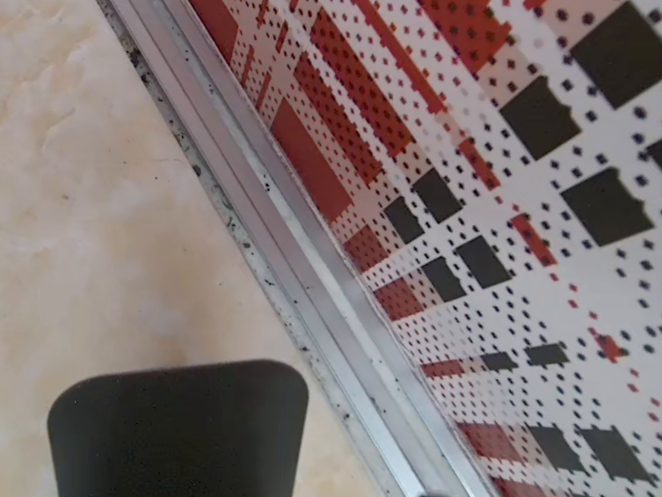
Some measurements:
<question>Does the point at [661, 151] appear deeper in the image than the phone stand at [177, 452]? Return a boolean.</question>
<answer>true</answer>
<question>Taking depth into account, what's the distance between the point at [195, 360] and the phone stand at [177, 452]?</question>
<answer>~127 millimeters</answer>
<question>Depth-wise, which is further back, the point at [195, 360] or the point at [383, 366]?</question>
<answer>the point at [383, 366]</answer>
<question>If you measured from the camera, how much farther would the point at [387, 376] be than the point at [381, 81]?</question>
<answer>~96 millimeters</answer>
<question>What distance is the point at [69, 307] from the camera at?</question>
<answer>~257 millimeters</answer>
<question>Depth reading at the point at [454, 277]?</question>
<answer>~282 millimeters</answer>
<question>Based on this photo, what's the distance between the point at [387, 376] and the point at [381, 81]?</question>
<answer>~161 millimeters</answer>
